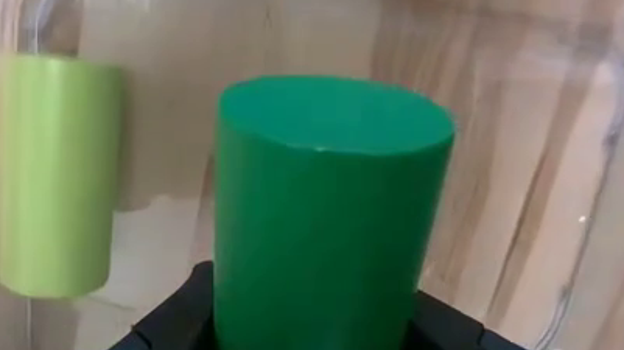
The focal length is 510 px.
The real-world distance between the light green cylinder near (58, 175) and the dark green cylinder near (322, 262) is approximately 8 cm.
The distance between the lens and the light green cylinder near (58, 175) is 12 cm.
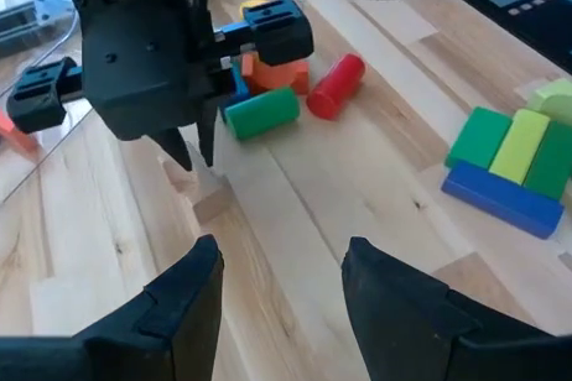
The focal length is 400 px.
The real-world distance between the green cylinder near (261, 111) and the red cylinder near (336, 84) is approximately 7 cm.
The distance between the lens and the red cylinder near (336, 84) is 35 cm.
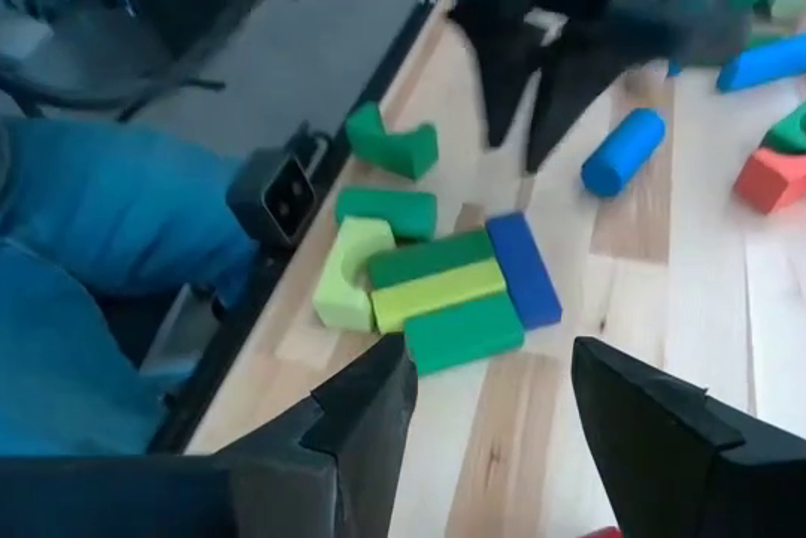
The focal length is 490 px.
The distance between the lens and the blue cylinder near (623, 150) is 31 cm.
